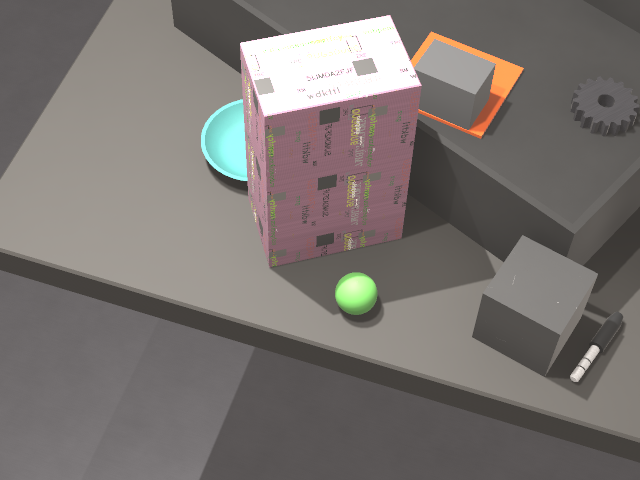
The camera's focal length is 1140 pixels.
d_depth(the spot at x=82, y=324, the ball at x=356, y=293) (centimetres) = 107.2
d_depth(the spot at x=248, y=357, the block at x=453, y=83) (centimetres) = 95.9
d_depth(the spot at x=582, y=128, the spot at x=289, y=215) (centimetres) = 11.9
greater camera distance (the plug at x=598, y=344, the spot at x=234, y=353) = spot at x=234, y=353
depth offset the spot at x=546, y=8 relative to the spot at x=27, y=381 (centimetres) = -81.8
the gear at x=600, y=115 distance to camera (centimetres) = 85.9
